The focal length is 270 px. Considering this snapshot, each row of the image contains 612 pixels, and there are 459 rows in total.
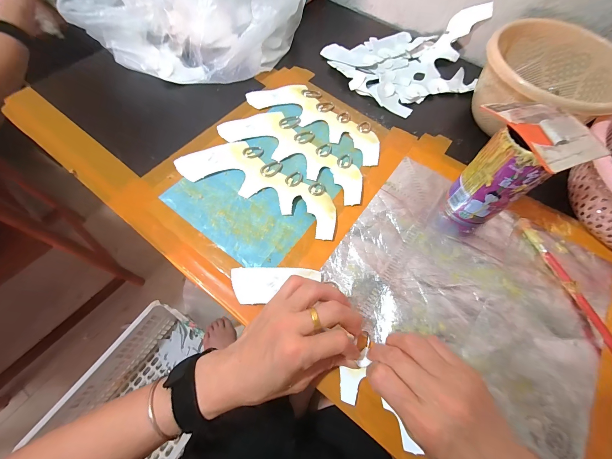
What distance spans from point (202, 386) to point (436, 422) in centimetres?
19.0

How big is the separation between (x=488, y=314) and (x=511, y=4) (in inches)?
18.71

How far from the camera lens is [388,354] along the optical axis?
0.744 feet

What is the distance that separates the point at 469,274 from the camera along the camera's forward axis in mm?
313

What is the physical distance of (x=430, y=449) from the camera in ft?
0.623

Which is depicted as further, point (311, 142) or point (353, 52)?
point (353, 52)

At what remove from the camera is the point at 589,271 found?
12.95 inches

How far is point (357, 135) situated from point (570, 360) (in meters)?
0.362

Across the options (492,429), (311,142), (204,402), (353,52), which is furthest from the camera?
(353,52)

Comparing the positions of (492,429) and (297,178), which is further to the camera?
(297,178)

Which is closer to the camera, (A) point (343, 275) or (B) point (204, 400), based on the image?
(B) point (204, 400)

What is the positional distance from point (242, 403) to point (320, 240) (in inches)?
7.07

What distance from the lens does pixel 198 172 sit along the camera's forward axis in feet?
1.169

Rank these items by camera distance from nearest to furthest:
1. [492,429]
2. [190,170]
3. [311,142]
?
[492,429], [190,170], [311,142]

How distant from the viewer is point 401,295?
0.301 metres

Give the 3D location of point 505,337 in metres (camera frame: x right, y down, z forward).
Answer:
(0.212, 0.114, 0.283)

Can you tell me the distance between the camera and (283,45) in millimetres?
483

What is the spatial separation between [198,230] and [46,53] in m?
0.624

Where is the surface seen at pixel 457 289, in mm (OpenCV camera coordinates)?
(173, 68, 305)

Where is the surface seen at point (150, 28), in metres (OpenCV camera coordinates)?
(-0.259, -0.334, 0.445)

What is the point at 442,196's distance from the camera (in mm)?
362

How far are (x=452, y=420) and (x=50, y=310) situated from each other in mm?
1438

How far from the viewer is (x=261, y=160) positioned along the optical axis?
37.2 centimetres
